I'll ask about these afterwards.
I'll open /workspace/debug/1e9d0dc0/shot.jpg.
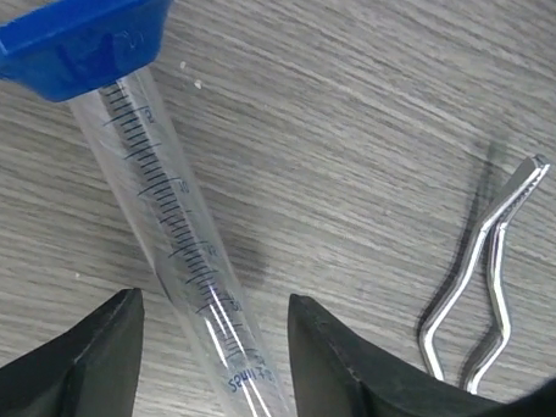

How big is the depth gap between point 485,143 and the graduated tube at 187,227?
4.5 cm
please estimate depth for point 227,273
14.8 cm
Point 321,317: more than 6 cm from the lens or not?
yes
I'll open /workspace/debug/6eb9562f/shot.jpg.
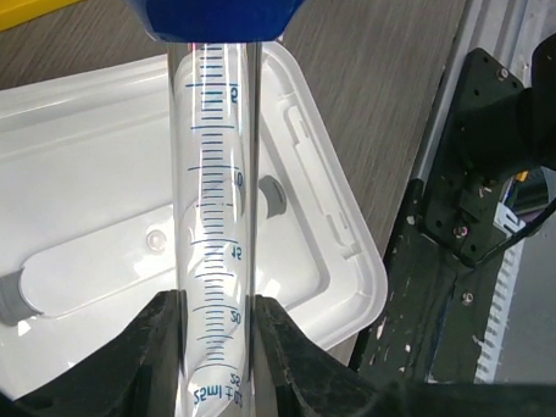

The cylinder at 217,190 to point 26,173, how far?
22.2 cm
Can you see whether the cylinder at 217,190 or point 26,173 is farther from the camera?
point 26,173
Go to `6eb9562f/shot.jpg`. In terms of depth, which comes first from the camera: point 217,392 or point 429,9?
point 217,392
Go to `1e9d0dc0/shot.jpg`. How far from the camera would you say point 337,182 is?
16.7 cm
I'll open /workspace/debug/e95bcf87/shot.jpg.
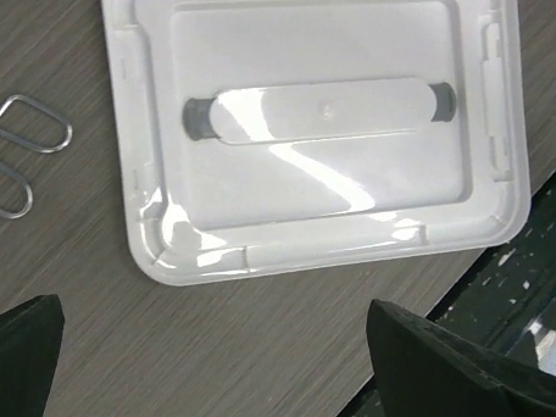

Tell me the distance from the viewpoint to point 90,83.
34.3 cm
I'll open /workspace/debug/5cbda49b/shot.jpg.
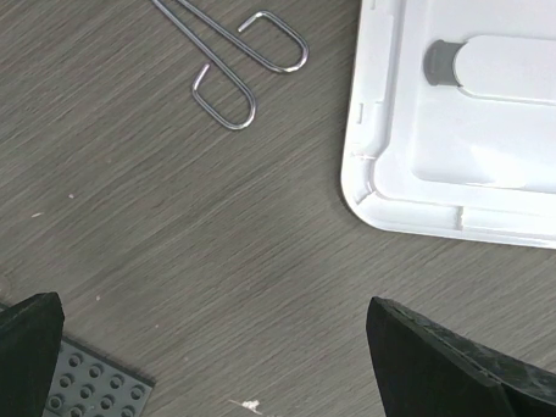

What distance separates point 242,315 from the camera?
34.9 cm
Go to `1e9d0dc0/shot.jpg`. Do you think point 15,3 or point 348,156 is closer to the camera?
point 15,3
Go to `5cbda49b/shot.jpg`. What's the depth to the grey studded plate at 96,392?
34.0 cm
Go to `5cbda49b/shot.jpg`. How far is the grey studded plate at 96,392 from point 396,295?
21.0 cm
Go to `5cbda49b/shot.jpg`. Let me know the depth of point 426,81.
35.0 cm
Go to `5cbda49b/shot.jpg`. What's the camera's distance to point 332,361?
34.7 cm
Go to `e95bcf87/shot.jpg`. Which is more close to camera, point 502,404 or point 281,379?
point 502,404
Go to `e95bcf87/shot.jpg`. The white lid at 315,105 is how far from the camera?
38.2 cm
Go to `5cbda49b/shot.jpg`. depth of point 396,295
34.9 cm
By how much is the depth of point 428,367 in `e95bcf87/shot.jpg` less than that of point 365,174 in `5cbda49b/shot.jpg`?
24.0 cm
